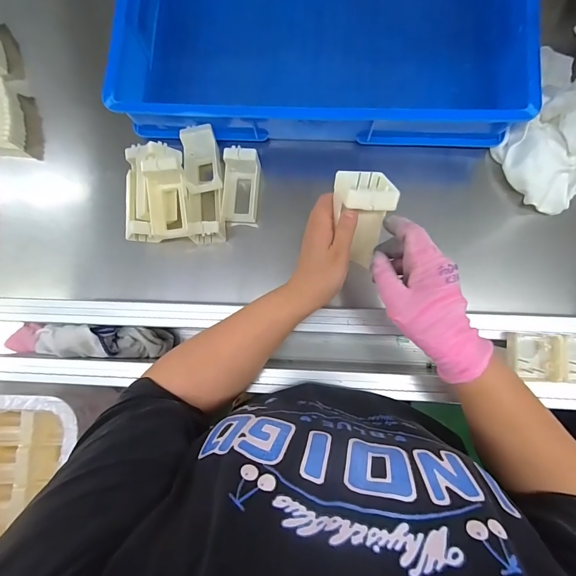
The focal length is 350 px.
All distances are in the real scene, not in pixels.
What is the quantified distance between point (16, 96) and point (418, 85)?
0.699 m

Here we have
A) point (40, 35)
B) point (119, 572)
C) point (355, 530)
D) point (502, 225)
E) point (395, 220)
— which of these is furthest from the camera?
point (40, 35)

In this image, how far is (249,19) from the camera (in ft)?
2.056

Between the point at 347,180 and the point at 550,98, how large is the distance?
38.8cm

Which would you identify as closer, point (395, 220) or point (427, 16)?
point (395, 220)

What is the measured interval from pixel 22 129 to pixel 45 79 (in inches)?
48.30

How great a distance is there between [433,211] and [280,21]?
43.5 centimetres

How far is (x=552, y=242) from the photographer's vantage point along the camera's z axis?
584mm

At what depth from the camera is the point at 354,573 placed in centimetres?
19.3

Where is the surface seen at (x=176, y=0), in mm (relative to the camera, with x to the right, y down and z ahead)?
(-193, -495, 611)

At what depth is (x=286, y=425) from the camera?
0.282m

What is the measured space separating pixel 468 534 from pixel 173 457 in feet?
0.657

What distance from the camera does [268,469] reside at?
0.240 metres

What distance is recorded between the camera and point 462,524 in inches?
8.66

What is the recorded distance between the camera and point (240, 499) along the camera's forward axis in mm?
216

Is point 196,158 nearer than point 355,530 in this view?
No

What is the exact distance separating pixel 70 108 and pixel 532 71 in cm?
189.2

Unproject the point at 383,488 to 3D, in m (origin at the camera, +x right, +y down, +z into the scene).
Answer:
(0.064, 0.136, 0.240)

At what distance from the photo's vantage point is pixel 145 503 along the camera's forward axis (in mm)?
212

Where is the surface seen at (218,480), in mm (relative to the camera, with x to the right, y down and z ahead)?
(-45, 125, 230)

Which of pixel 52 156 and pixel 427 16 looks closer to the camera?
pixel 427 16

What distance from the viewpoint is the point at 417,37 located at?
619 mm

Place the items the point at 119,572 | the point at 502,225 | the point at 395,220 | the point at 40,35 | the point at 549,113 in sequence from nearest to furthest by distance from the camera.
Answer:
1. the point at 119,572
2. the point at 395,220
3. the point at 549,113
4. the point at 502,225
5. the point at 40,35
